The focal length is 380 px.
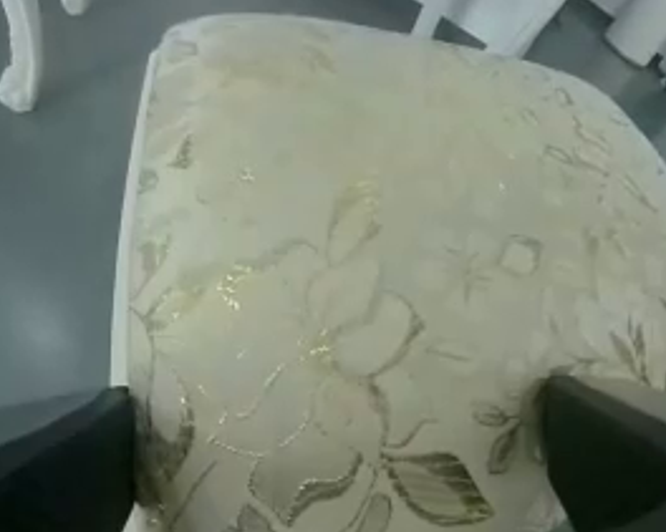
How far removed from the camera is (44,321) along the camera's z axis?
454mm

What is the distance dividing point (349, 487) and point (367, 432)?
0.01m

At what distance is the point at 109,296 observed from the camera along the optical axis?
0.50 metres

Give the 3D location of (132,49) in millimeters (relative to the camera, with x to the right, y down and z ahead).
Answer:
(-464, -481, 719)

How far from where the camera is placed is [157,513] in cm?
8.9

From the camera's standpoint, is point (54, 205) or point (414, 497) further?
point (54, 205)

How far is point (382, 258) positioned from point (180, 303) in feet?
0.19

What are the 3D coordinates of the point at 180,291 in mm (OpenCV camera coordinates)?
(-42, 8, 103)

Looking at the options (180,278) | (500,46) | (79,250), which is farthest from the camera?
(500,46)

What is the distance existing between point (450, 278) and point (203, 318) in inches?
2.84

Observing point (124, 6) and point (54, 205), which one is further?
point (124, 6)

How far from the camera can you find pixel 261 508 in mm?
89

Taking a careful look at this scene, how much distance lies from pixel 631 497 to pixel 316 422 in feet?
0.24

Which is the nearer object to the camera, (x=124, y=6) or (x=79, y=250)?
(x=79, y=250)

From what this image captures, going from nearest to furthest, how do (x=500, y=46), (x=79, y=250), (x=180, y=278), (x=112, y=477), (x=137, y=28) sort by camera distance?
(x=112, y=477), (x=180, y=278), (x=79, y=250), (x=500, y=46), (x=137, y=28)

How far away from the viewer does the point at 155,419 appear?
9.2 cm

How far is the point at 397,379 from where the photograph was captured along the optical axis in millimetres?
102

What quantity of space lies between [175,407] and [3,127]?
30.26 inches

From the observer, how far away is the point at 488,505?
0.10 meters

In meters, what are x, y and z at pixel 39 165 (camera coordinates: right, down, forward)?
(-0.501, -0.155, 0.537)

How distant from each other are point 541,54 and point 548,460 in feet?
6.88

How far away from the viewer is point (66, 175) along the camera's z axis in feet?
1.80

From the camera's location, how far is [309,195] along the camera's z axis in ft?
0.37
